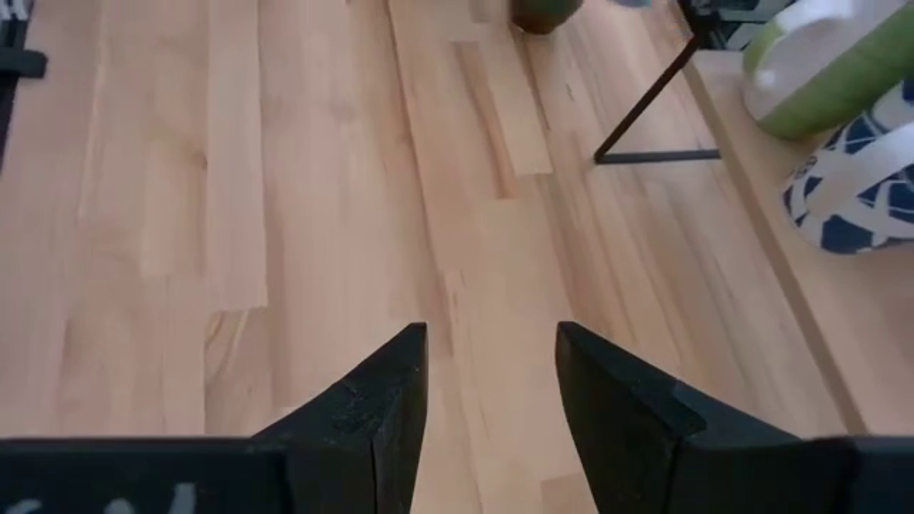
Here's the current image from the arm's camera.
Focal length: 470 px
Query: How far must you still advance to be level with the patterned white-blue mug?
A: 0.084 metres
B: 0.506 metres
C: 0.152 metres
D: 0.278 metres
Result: C
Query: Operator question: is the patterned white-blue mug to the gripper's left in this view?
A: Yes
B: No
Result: B
